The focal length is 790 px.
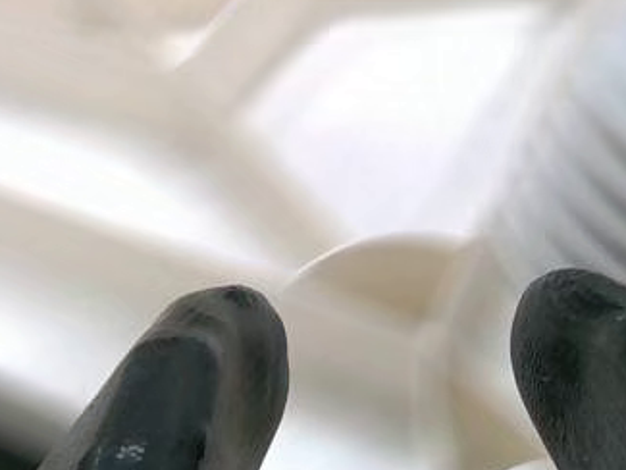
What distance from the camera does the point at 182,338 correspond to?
7.5 centimetres

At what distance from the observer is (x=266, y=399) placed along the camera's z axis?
88 mm

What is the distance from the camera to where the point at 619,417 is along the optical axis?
7.1cm

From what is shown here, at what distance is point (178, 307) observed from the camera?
0.087 meters

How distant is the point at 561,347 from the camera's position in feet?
0.281

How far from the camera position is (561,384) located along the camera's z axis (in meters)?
0.086

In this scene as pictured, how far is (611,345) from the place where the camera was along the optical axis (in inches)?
2.93

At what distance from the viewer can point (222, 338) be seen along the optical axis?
3.05 inches

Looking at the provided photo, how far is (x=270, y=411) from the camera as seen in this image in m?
0.091
